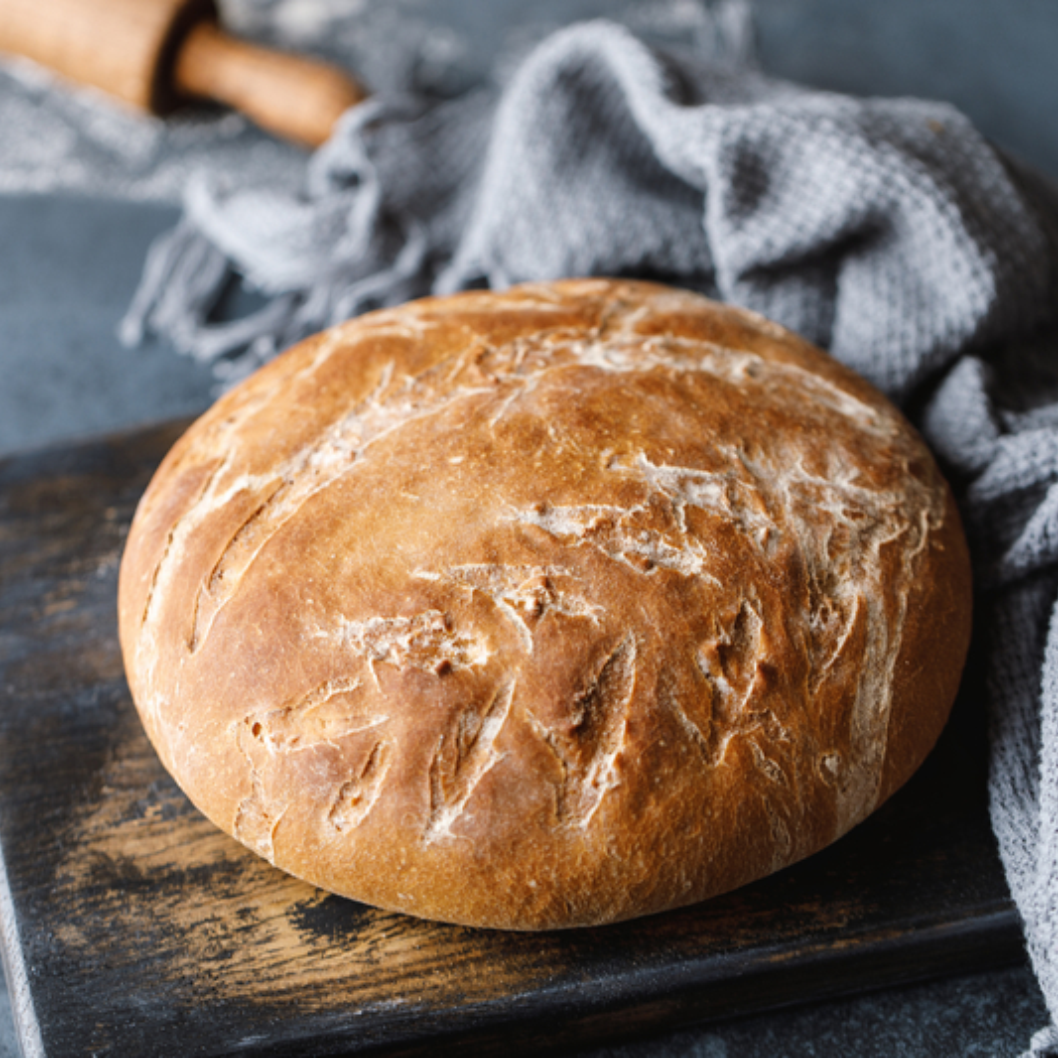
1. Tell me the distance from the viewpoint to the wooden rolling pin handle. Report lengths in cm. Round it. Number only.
74
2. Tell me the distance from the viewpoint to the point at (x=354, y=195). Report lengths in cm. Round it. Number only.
68
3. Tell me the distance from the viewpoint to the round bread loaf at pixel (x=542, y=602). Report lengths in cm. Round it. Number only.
43
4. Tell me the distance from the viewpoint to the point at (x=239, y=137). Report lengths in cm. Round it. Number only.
78
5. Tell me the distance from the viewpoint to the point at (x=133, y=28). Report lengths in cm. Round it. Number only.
74
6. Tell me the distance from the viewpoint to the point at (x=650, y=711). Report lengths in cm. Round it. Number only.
43
